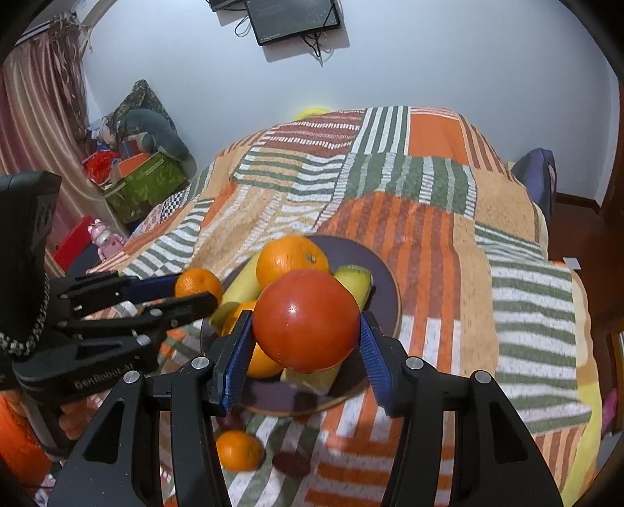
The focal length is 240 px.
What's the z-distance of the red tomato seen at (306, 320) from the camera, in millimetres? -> approximately 98 millimetres
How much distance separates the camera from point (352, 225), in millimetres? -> approximately 292 millimetres
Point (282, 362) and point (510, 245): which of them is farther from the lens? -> point (510, 245)
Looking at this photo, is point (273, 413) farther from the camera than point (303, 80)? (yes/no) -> no
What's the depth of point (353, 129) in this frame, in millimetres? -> approximately 441 millimetres
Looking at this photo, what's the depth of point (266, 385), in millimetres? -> approximately 177 millimetres
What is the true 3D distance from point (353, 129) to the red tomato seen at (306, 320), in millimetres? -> approximately 461 millimetres
